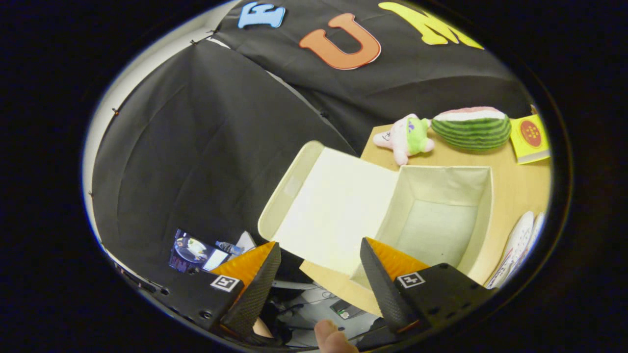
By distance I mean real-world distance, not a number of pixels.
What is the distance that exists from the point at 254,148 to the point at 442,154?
2.851 ft

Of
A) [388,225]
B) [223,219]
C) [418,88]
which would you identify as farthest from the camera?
[223,219]

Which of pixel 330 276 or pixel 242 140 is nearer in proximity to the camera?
pixel 330 276

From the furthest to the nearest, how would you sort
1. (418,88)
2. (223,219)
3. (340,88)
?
1. (223,219)
2. (340,88)
3. (418,88)

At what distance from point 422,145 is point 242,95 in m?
0.900

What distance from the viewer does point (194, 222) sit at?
70.0 centimetres

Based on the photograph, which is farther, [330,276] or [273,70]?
[273,70]

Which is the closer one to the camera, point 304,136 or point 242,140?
point 242,140

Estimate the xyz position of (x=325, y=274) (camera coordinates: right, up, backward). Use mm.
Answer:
(26, -407, -481)

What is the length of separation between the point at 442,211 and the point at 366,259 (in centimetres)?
34.8

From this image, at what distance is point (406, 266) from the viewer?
8.1 centimetres

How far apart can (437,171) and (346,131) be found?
2.658ft

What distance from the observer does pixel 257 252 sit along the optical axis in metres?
0.113

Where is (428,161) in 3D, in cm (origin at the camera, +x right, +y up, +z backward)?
(37.1, 6.6, -43.9)

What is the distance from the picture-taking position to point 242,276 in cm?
7.4

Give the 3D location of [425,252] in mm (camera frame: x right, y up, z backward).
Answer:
(262, -210, -278)

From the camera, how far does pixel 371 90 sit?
1.947 feet

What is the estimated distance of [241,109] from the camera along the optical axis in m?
0.708

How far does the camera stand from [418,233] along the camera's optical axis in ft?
1.073

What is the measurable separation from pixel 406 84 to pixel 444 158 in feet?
1.251

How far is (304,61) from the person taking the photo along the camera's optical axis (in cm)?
55.4

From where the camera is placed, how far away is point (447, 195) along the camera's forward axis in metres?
0.287

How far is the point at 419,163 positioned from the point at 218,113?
97.2 cm
